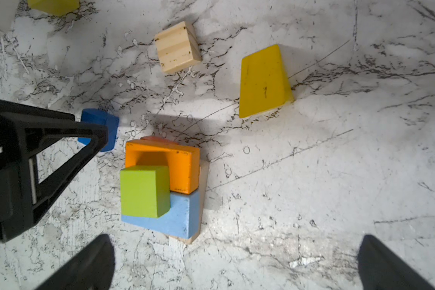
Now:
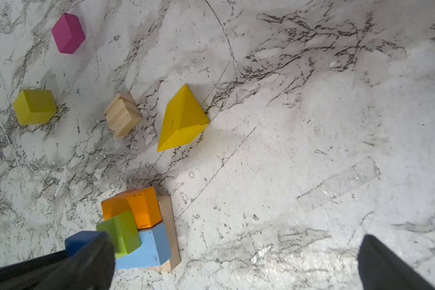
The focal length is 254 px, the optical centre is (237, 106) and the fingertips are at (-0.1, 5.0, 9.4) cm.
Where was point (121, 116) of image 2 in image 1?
[180, 50]
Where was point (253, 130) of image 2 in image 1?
[349, 131]
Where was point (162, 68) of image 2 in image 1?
[249, 13]
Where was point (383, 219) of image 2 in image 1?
out of view
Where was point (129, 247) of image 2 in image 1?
[159, 210]
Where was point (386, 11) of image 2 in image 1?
out of view
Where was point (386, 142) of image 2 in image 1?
out of view
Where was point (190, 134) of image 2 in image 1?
[265, 106]
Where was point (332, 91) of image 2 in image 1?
out of view
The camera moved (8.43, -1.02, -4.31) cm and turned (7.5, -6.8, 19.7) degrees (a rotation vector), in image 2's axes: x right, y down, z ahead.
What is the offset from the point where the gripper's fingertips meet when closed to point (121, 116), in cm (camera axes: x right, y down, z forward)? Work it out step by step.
Match in image 1: (180, 50)
Lens distortion: small
Corrected for the turn = (180, 50) rotated by (-7.5, 6.8, -19.7) degrees = (202, 101)
Disparity in x = 202 - 121 = 81 px
Pixels from centre = 202 - 237 = -35 px
Depth = (focal length × move right - pixels from centre × move ahead) / disparity = (254 × 8.43 - (-35) × (-4.31)) / 81 = (2141.22 - 150.85) / 81 = 1990.37 / 81 = 24.6 cm
Right of the camera = (x - centre x) × depth / focal length = (121 - 237) × 24.6 / 254 = -11.2 cm
Down from the camera = (y - centre y) × depth / focal length = (116 - 106) × 24.6 / 254 = 1.0 cm
From the fingertips = (right, down, depth) - fingertips = (-11.2, 1.0, 24.6) - (-0.1, 5.0, 9.4) = (-11.1, -4.0, 15.2) cm
If I closed now, would that point be between the fingertips? no
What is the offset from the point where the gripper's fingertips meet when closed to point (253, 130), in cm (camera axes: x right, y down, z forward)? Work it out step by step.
Match in image 1: (349, 131)
Lens distortion: small
Corrected for the turn = (349, 131) rotated by (-7.5, 6.8, -19.7) degrees = (396, 119)
Disparity in x = 396 - 253 = 143 px
Pixels from centre = 396 - 237 = 159 px
Depth = (focal length × move right - pixels from centre × move ahead) / disparity = (254 × 8.43 - 159 × (-4.31)) / 143 = (2141.22 - (-685.29)) / 143 = 2826.51 / 143 = 19.8 cm
Right of the camera = (x - centre x) × depth / focal length = (253 - 237) × 19.8 / 254 = 1.2 cm
Down from the camera = (y - centre y) × depth / focal length = (130 - 106) × 19.8 / 254 = 1.9 cm
From the fingertips = (right, down, depth) - fingertips = (1.2, 1.9, 19.8) - (-0.1, 5.0, 9.4) = (1.3, -3.1, 10.4) cm
If I closed now, would that point be between the fingertips? no
